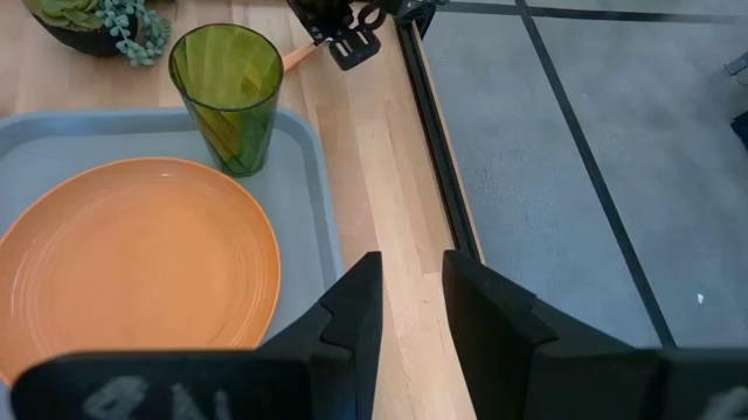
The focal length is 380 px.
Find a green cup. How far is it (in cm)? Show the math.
Pixel: (224, 58)
Edge pixels: (194, 118), (283, 68)
Size in pixels = sqrt((283 - 194)**2 + (118 - 68)**2) = 102 px
True size ~ 9.1 cm
Distance = focal length * true size / size in pixels = 380 * 9.1 / 102 = 33.9 cm
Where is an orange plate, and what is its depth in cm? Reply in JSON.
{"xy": [142, 256], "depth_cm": 38.3}
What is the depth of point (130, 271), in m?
0.376
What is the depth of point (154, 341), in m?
0.361
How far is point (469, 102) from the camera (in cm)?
162.3
